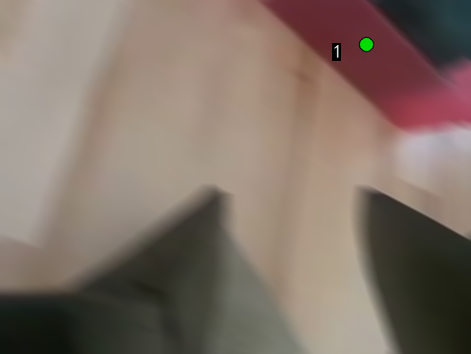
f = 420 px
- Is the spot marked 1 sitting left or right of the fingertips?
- right
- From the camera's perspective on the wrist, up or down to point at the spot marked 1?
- up
